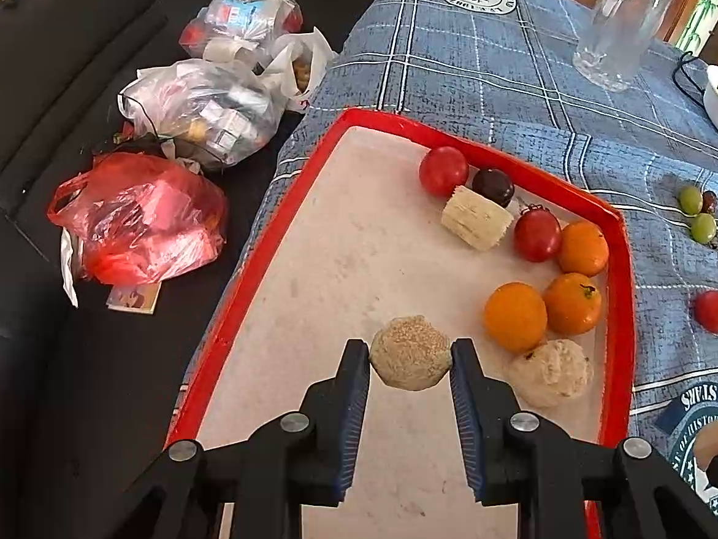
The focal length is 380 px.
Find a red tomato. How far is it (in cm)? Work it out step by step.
Location: (445, 166)
Edge pixels: (425, 189), (461, 153)
Size in pixels = √((461 − 425)² + (189 − 153)²) = 51 px
True size ≈ 3.1 cm
Distance = focal length × true size / size in pixels = 380 × 3.1 / 51 = 23.1 cm
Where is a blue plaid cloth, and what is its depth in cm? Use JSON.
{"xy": [496, 80], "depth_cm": 33.2}
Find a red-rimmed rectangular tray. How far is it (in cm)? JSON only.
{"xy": [241, 385], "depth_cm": 16.1}
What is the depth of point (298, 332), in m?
0.18
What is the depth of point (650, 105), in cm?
36.8
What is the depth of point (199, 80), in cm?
54.3
